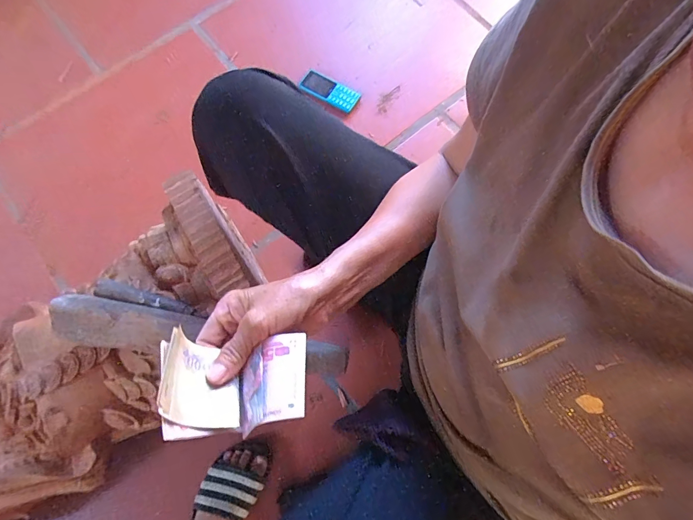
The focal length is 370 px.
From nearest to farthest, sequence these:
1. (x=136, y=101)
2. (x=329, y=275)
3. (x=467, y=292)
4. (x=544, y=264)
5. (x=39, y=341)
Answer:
(x=544, y=264) < (x=467, y=292) < (x=329, y=275) < (x=39, y=341) < (x=136, y=101)

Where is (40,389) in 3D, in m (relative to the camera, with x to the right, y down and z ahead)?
(-0.360, 0.152, 0.433)

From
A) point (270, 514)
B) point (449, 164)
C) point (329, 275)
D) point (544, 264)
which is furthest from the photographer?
point (270, 514)

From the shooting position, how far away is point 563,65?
210 mm

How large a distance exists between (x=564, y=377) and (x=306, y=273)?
0.691ft

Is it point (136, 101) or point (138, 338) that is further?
point (136, 101)

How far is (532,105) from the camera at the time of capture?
0.230 metres

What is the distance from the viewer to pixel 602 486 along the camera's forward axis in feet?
0.584

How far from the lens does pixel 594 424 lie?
17.7 centimetres

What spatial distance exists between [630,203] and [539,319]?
0.235 feet

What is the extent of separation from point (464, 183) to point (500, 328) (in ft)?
0.427

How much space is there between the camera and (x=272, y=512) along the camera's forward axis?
546 millimetres

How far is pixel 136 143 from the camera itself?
93.9cm

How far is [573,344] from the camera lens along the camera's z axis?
0.600 ft

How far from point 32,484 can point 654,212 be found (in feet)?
2.246

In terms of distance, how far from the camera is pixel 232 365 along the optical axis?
0.974ft

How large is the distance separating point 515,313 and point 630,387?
6.7 cm

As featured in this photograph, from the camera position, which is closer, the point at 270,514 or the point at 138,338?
the point at 138,338

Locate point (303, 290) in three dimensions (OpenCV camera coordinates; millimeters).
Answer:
(-36, 26, 313)

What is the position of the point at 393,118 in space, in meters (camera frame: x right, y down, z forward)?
(0.100, -0.302, 0.791)

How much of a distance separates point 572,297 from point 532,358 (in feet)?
0.133

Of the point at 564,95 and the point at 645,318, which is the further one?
the point at 564,95

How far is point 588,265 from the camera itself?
0.186 metres
